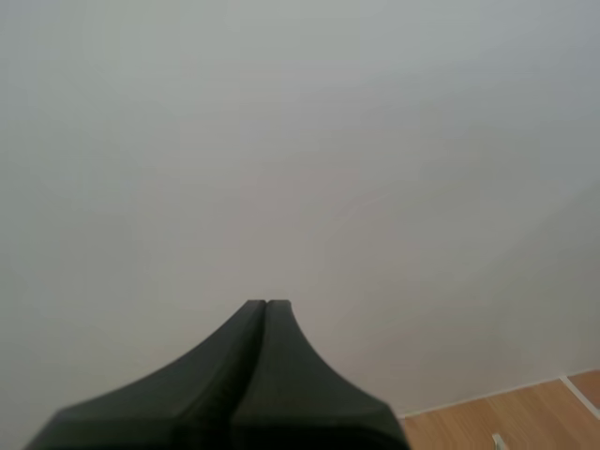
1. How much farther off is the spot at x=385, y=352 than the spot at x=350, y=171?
15.5 cm.
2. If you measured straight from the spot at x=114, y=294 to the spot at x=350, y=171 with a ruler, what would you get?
26.8 cm.
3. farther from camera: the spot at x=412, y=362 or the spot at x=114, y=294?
The spot at x=412, y=362.
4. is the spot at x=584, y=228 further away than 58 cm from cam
No.
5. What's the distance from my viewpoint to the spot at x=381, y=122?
32.0 cm.
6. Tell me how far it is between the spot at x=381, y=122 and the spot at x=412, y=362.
36.0 cm.
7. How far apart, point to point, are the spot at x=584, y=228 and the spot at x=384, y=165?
28.8 cm.
